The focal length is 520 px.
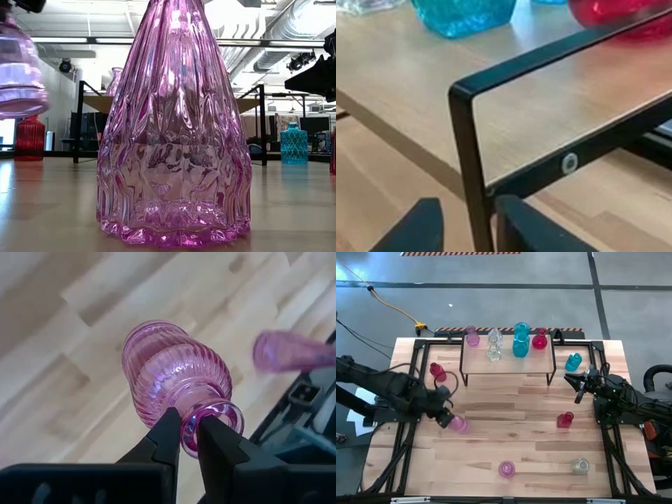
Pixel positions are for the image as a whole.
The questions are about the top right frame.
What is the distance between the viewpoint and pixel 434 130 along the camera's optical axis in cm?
20.1

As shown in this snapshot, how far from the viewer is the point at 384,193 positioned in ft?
1.40

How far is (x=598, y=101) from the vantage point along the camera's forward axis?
8.24 inches

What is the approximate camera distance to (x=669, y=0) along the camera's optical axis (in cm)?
20.8

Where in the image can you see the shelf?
(571, 64)

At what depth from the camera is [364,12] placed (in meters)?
0.38

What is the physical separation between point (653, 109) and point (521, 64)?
0.07 m

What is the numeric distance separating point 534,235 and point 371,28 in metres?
0.28

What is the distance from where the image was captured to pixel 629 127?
19.9 centimetres

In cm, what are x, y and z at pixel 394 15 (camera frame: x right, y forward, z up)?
(-7.7, 35.9, 7.8)

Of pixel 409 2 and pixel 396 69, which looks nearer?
pixel 396 69

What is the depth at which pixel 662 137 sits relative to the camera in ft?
1.45

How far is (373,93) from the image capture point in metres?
0.24

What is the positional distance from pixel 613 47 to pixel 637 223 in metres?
0.16

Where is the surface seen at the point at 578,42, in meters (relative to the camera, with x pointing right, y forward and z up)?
(0.023, 0.173, 0.027)

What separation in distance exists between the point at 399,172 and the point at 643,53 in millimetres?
269
